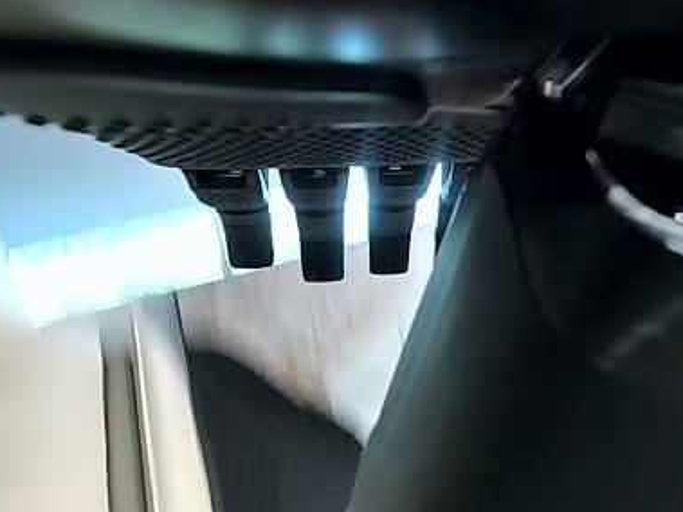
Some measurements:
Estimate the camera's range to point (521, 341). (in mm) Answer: 64 millimeters
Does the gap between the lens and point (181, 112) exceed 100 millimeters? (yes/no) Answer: no
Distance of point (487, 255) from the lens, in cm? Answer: 6.7 centimeters
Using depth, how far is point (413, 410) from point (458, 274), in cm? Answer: 2.4 centimeters
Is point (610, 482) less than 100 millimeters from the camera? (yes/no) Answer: yes
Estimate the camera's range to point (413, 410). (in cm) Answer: 8.4 centimeters
